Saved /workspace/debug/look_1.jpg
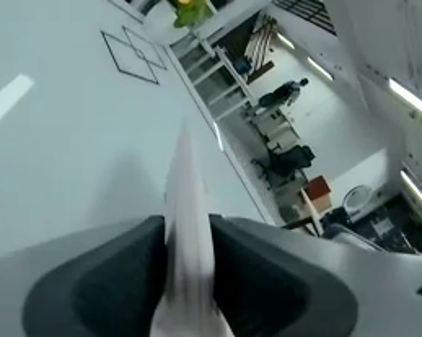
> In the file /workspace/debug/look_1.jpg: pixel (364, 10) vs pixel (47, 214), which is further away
pixel (364, 10)
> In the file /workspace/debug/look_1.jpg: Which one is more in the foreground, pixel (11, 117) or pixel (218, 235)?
pixel (218, 235)
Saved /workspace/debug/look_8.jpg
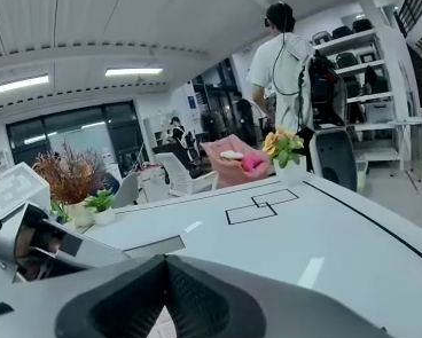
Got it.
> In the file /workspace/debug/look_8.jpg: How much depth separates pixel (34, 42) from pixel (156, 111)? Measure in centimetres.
~321.0 centimetres
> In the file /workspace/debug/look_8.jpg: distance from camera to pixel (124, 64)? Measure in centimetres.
~299.2 centimetres
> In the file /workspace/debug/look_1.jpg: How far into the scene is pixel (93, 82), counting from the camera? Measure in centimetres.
~20.4 centimetres
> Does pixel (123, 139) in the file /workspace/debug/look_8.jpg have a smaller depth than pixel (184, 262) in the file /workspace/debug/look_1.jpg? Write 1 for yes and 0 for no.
0
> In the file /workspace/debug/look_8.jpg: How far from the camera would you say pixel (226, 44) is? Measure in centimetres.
~343.1 centimetres
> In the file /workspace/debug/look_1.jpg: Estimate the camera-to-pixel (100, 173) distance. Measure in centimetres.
~16.8 centimetres
